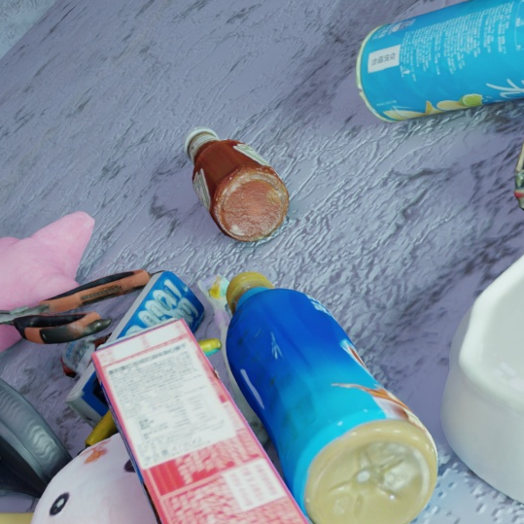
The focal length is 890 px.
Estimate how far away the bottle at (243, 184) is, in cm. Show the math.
Opposite edges: (192, 129), (272, 234)
Physical span parallel to the image plane ≈ 11.0 cm
Span in pixels = √((272 − 192)² + (234 − 129)²) = 132 px
Distance from the camera = focal length × physical span ÷ span in pixels = 890 × 11.0 ÷ 132 = 74.2 cm
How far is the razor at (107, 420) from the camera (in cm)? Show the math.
Opposite edges: (84, 443), (216, 338)
Physical span parallel to the image plane ≈ 10.3 cm
Span in pixels = √((216 − 84)² + (443 − 338)²) = 169 px
Distance from the camera = focal length × physical span ÷ span in pixels = 890 × 10.3 ÷ 169 = 54.2 cm
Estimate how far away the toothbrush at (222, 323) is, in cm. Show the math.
Opposite edges: (220, 275), (261, 441)
Physical span parallel to the image plane ≈ 11.1 cm
Span in pixels = √((261 − 220)² + (441 − 275)²) = 171 px
Distance from the camera = focal length × physical span ÷ span in pixels = 890 × 11.1 ÷ 171 = 57.8 cm
